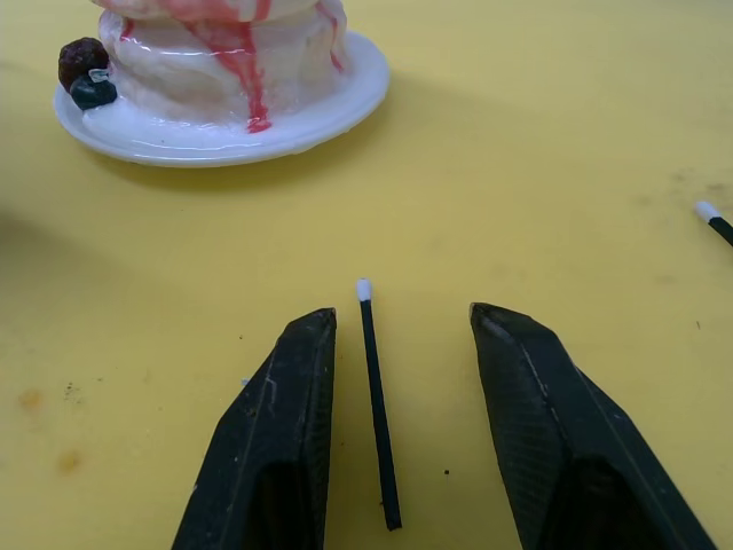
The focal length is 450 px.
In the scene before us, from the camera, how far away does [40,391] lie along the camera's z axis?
95 mm

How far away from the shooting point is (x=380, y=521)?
0.262 feet

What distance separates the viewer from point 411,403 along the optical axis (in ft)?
0.31

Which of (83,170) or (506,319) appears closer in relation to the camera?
(506,319)

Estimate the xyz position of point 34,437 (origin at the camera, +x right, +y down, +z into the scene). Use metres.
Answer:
(-0.067, 0.034, 0.089)

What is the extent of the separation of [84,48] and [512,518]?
19.1cm

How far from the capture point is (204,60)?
0.422 feet

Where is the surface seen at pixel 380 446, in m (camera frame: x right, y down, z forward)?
(0.003, 0.035, 0.089)

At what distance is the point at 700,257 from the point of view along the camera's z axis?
5.11 inches

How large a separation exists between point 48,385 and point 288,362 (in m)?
0.06

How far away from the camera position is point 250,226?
0.429 feet

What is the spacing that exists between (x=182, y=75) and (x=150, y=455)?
0.10m

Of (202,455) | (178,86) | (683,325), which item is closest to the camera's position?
(202,455)

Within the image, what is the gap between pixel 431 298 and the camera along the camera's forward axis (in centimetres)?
11.4

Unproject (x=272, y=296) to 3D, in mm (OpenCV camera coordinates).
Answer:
(-24, 6, 113)

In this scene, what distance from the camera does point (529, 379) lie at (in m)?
0.07

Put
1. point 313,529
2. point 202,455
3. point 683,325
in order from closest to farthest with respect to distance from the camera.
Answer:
point 313,529 < point 202,455 < point 683,325

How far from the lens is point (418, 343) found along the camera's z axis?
0.10 m

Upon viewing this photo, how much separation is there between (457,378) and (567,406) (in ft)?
0.12

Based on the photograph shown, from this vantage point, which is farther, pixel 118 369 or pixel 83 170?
pixel 83 170

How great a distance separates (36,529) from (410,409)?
2.82 inches

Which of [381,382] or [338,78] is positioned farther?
[338,78]
